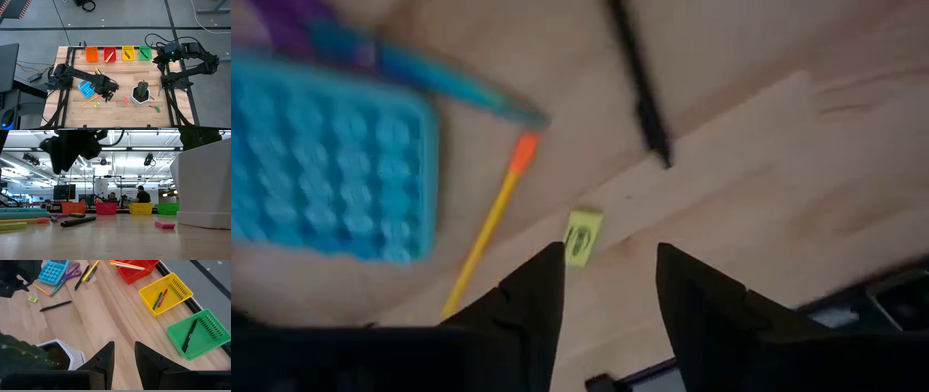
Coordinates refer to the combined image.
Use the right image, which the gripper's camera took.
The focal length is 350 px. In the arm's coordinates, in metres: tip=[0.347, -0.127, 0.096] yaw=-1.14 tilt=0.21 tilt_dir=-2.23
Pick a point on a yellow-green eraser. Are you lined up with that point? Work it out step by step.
Yellow-green eraser: at (580, 236)
Going straight down, the gripper lands at: (582, 136)
Gap right in the picture ≈ -0.001 m
Gap up in the picture ≈ -0.072 m
Picture right, in the arm's axes = (cos(yaw), sin(yaw)) = (cos(-1.14), sin(-1.14)) = (0.418, -0.909)
Picture up, in the arm's axes = (-sin(yaw), cos(yaw)) = (0.909, 0.418)
Move = gap right * picture right + gap up * picture up = -0.001 * (0.418, -0.909) + (-0.072) * (0.909, 0.418) = (-0.066, -0.029) m
Target = tip + move = (0.347, -0.127) + (-0.066, -0.029) = (0.281, -0.156) m
Length of the move = sqrt((-0.066)^2 + (-0.029)^2) = 0.072 m
Lined up (within 0.02 m)? 0.072 >= 0.02, so no
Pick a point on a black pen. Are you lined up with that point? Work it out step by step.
Black pen: at (640, 80)
Going straight down, the gripper lands at: (582, 136)
Gap right in the picture ≈ 0.030 m
Gap up in the picture ≈ 0.031 m
Picture right, in the arm's axes = (cos(yaw), sin(yaw)) = (cos(-1.14), sin(-1.14)) = (0.418, -0.909)
Picture up, in the arm's axes = (-sin(yaw), cos(yaw)) = (0.909, 0.418)
Move = gap right * picture right + gap up * picture up = 0.030 * (0.418, -0.909) + 0.031 * (0.909, 0.418) = (0.041, -0.014) m
Target = tip + move = (0.347, -0.127) + (0.041, -0.014) = (0.388, -0.141) m
Length of the move = sqrt(0.041^2 + (-0.014)^2) = 0.043 m
Lined up (within 0.02 m)? 0.043 >= 0.02, so no
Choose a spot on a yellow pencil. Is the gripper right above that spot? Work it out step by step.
Yellow pencil: at (484, 239)
Going straight down, the gripper lands at: (582, 136)
Gap right in the picture ≈ -0.064 m
Gap up in the picture ≈ -0.071 m
Picture right, in the arm's axes = (cos(yaw), sin(yaw)) = (cos(-1.14), sin(-1.14)) = (0.418, -0.909)
Picture up, in the arm's axes = (-sin(yaw), cos(yaw)) = (0.909, 0.418)
Move = gap right * picture right + gap up * picture up = -0.064 * (0.418, -0.909) + (-0.071) * (0.909, 0.418) = (-0.091, 0.028) m
Target = tip + move = (0.347, -0.127) + (-0.091, 0.028) = (0.256, -0.099) m
Length of the move = sqrt((-0.091)^2 + 0.028^2) = 0.095 m
Lined up (within 0.02 m)? 0.095 >= 0.02, so no
